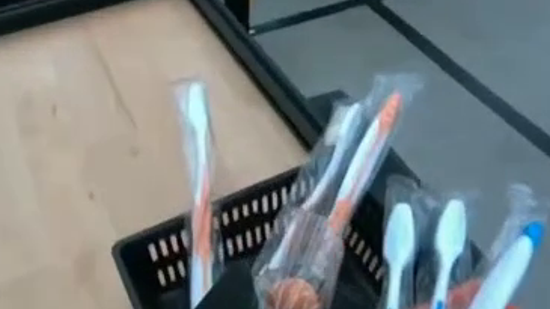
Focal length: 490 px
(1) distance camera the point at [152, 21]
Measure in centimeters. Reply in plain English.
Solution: Along the camera's viewing axis, the point at [152, 21] is 52.1 cm out.
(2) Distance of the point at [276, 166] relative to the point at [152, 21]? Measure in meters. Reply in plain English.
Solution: The segment joining the point at [152, 21] and the point at [276, 166] has a length of 0.241 m.
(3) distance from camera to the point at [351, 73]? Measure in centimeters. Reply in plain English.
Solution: The distance from the camera to the point at [351, 73] is 186.5 cm.
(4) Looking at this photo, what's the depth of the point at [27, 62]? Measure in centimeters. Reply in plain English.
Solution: Measured from the camera, the point at [27, 62] is 46.9 cm away.
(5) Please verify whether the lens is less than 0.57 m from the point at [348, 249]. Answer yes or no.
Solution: Yes
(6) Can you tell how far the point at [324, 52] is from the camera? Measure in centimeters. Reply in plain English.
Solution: The depth of the point at [324, 52] is 195.5 cm.
